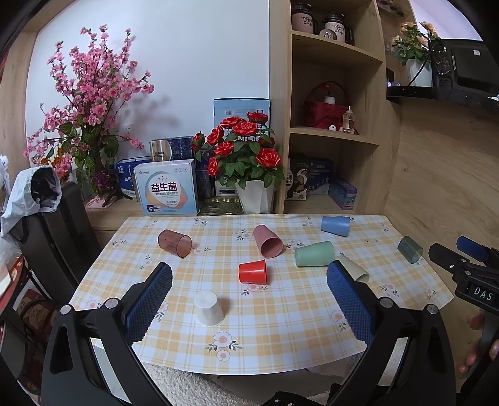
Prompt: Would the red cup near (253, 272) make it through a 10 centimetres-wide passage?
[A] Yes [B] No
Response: [A]

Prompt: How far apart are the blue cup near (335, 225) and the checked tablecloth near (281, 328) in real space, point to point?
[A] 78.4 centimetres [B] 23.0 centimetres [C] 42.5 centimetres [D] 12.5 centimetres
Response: [C]

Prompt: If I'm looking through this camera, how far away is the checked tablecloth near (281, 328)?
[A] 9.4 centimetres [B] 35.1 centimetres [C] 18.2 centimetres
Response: [B]

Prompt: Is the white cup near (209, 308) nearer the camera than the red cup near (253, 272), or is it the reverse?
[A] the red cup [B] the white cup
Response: [B]

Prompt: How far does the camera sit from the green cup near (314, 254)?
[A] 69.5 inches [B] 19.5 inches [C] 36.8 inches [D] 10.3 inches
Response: [B]

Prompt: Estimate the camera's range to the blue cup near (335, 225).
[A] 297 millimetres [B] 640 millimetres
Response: [B]

